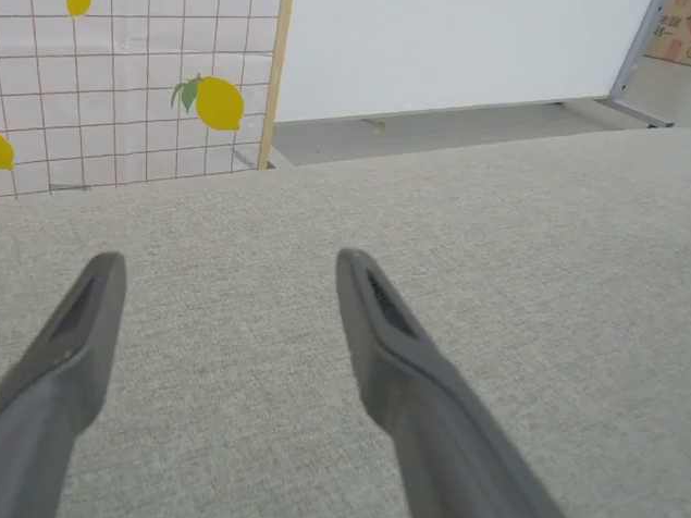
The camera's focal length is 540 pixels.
1. How far does the point at 27,124 lie from the point of view of this shot in centimetres?
64.3 cm.
2. How far from the point at 533,208 is the point at 362,108 in centimetres?
90.3 cm.
3. Tell me the distance between the point at 27,124 and the point at 58,157. (Unit: centimetres)
6.6 cm.
4. What's the distance to the point at 362,108 from the camera position in centimetres?
118.9 cm.
5. What's the camera depth reading for the point at 58,157 in centimetres?
69.4 cm.
6. depth from camera for the point at 341,11
(Unit: centimetres)
101.3 cm.
